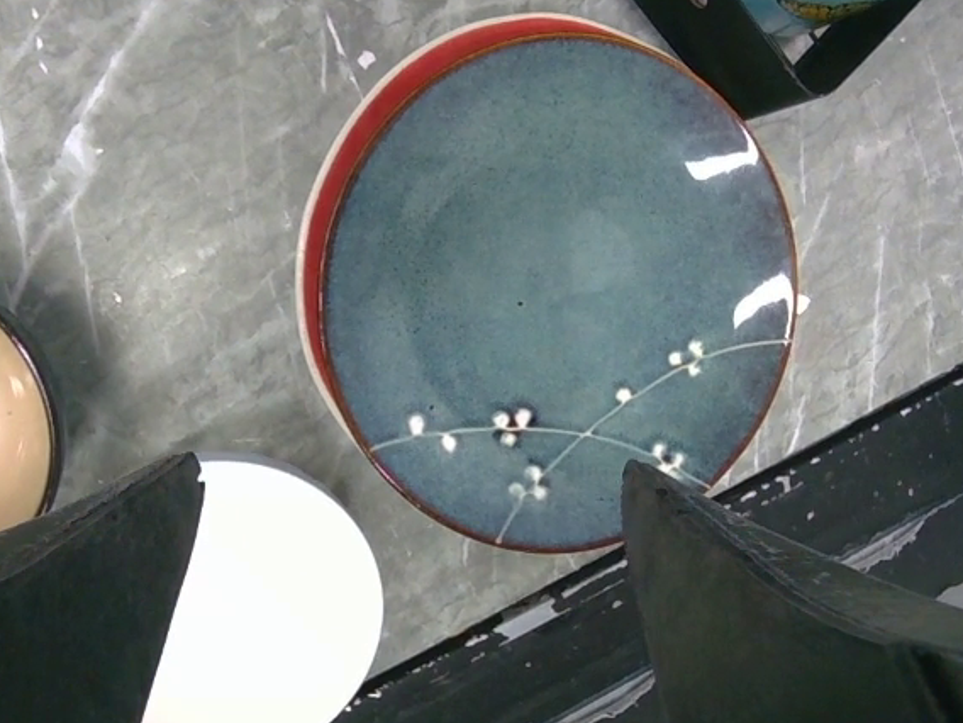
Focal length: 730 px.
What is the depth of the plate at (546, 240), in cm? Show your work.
Physical size ~ 21.2 cm
Opposite edges: (331, 408), (758, 151)
Apparent size = sqrt((758 - 331)**2 + (408 - 151)**2) = 498 px
Distance = focal length * physical size / apparent size = 730 * 21.2 / 498 = 31.1 cm
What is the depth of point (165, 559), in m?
0.13
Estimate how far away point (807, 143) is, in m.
0.36
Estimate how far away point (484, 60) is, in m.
0.28
